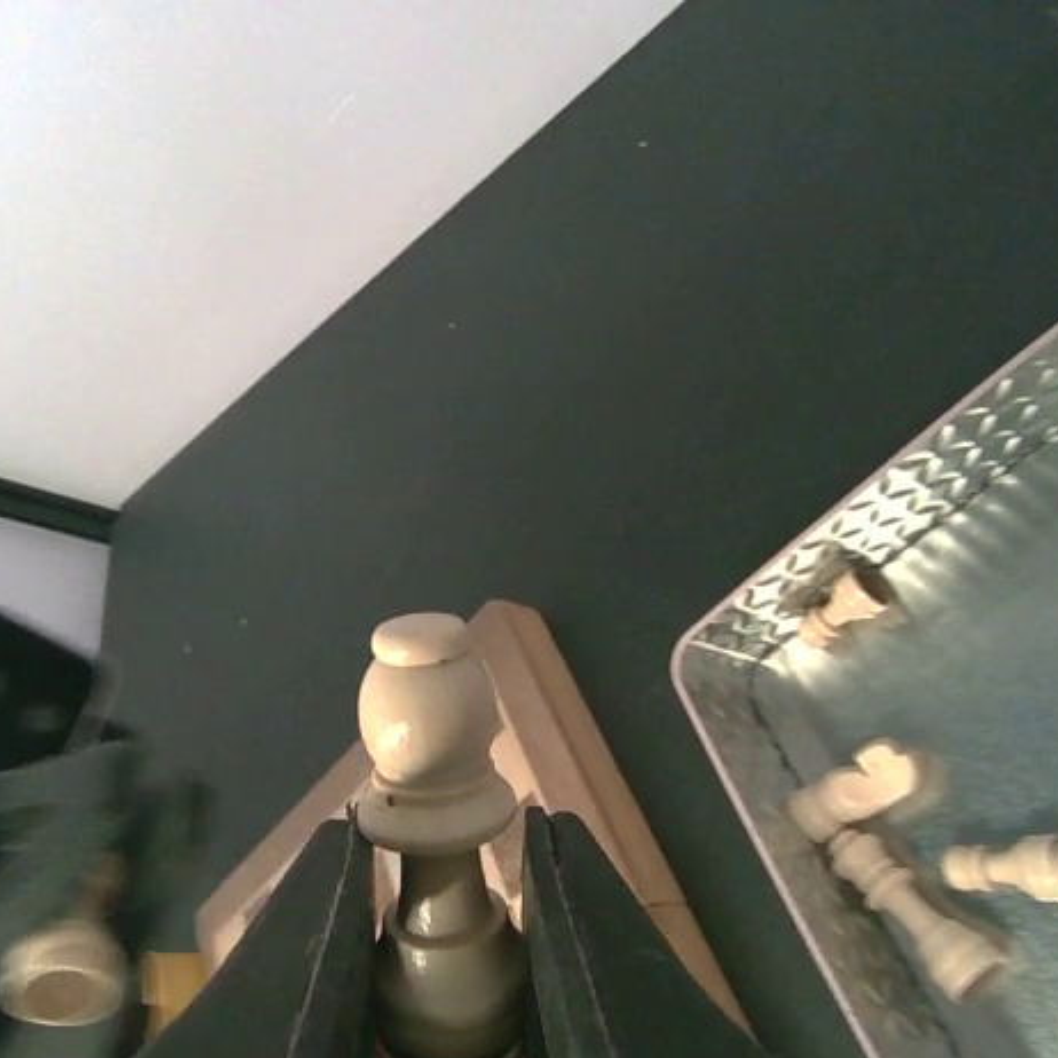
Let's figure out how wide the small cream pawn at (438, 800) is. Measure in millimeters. Something like 12 millimeters.
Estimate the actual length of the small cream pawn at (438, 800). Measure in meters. I'd guess 0.022 meters.
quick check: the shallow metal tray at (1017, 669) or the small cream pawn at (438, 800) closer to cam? It looks like the small cream pawn is nearer.
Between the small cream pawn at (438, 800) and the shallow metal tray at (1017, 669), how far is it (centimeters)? About 23.2 centimeters, straight-line.
